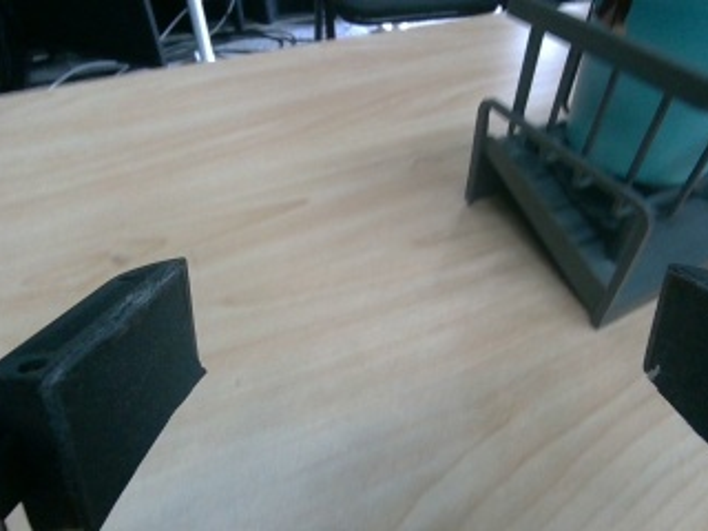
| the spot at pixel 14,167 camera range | 281 mm |
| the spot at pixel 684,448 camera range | 157 mm |
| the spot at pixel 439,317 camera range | 198 mm |
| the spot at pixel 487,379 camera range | 178 mm |
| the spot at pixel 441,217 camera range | 242 mm |
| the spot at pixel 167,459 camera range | 160 mm |
